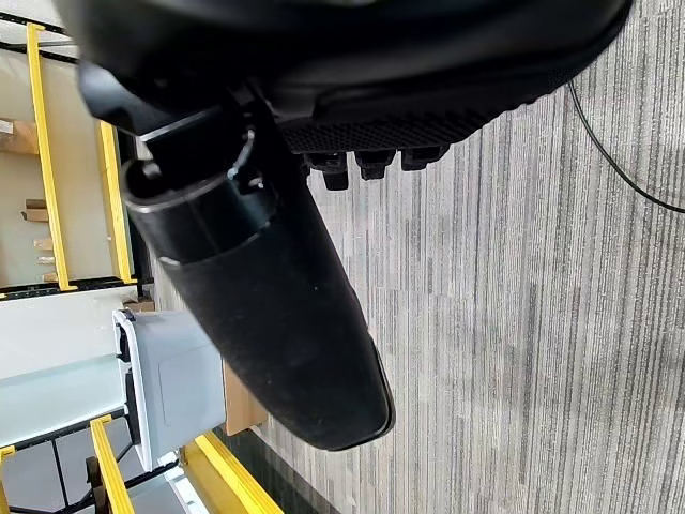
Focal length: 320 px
Input: quick check: the point at 445,33 or the point at 246,377 closer to cam?
Output: point at 445,33
Input: Tell me whether the point at 300,361 is closer to the camera than the point at 613,54.
Output: Yes.
Input: Is the point at 248,192 at a shallower depth than the point at 378,402?
Output: Yes.
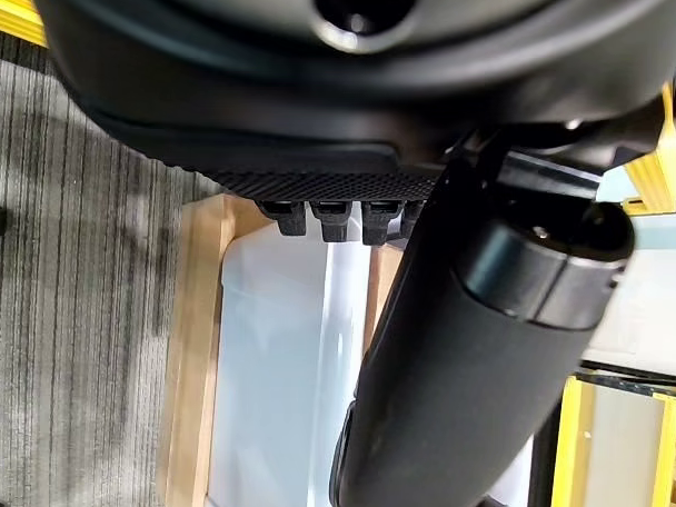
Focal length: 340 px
Input: quick check: the point at 167,464 or the point at 488,400 closer to cam?
Output: point at 488,400
Input: Tell me whether the point at 159,385 is closer to the camera than the point at 367,445.
Output: No.
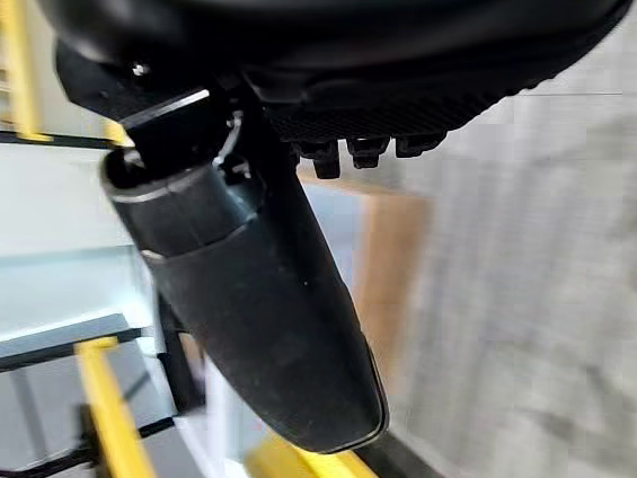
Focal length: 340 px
Input: quick check: the point at 100,387 or the point at 551,328 closer to cam?
Output: point at 551,328
Input: Tell me whether the point at 476,412 is closer to the camera than the point at 543,412.
Output: No.
